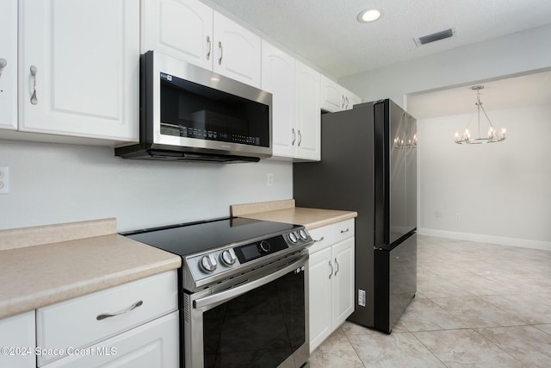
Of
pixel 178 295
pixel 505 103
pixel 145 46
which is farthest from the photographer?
pixel 505 103

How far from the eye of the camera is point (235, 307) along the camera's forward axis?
114 cm

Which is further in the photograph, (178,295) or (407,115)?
(407,115)

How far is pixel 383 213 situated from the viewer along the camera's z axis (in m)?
2.03

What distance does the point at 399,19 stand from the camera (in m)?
2.16

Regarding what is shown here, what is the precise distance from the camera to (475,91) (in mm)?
3777

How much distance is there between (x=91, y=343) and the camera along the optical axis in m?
0.79

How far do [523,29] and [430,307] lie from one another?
2529mm

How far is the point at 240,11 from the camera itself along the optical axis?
82.4 inches

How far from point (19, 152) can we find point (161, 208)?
67cm

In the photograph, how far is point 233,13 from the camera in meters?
2.12

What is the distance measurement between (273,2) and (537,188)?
206 inches

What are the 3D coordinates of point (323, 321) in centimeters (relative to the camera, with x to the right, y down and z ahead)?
(32, 92, 181)

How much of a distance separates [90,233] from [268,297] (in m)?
0.90

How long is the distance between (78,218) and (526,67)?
3.45 meters

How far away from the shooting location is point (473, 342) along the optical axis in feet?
6.39

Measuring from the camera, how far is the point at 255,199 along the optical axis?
2211 millimetres

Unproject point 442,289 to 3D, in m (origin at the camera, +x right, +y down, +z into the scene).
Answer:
(1.78, 1.11, 2.88)

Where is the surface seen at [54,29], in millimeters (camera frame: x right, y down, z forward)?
(-786, -549, 968)

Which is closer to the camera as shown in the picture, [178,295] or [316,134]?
[178,295]

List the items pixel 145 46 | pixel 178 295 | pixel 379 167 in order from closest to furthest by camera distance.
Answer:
pixel 178 295 < pixel 145 46 < pixel 379 167

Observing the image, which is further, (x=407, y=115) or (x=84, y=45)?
(x=407, y=115)

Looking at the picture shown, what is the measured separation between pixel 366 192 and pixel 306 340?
3.71ft
